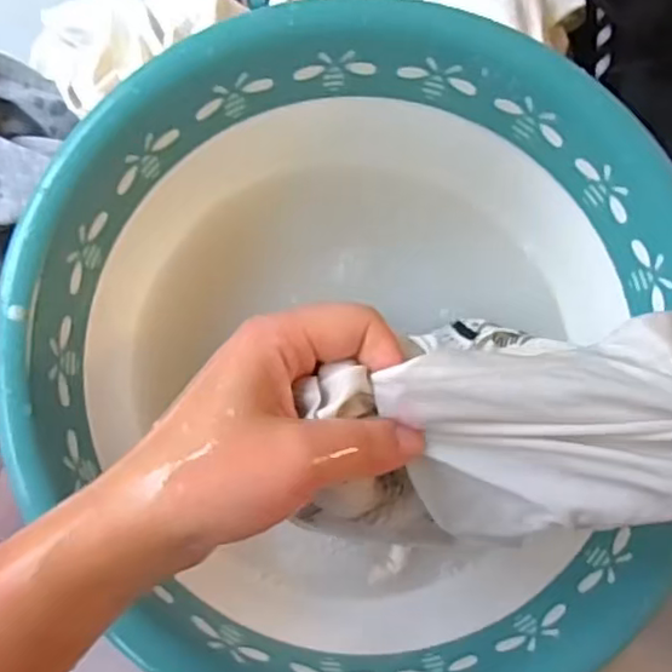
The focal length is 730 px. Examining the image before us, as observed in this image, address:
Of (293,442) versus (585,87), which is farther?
(585,87)

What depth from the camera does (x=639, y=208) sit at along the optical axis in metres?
0.409

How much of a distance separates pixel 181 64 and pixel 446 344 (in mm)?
223

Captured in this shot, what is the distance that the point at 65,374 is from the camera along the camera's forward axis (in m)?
0.377

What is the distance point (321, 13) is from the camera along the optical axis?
0.382 metres

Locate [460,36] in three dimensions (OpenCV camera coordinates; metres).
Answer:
(0.066, -0.154, 0.393)

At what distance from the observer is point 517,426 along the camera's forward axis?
0.249 m

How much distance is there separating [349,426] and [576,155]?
0.255 meters

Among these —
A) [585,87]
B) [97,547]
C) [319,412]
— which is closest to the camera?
[97,547]

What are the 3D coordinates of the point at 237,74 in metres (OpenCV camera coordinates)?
(-0.049, -0.133, 0.392)

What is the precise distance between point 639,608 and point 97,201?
346 mm

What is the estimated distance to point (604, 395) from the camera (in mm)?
249

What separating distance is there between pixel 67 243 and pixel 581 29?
2.089ft

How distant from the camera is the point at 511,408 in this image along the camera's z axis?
249 mm

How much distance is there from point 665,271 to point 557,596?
0.631 feet

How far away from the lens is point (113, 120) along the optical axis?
1.197 ft

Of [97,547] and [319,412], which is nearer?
[97,547]

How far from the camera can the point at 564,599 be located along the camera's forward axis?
391 millimetres

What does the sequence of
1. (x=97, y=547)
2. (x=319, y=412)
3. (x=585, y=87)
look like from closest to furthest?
(x=97, y=547) < (x=319, y=412) < (x=585, y=87)

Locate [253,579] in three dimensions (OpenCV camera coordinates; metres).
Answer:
(-0.050, 0.153, 0.447)

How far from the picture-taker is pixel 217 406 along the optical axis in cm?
23.8

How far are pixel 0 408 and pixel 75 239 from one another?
0.090 meters
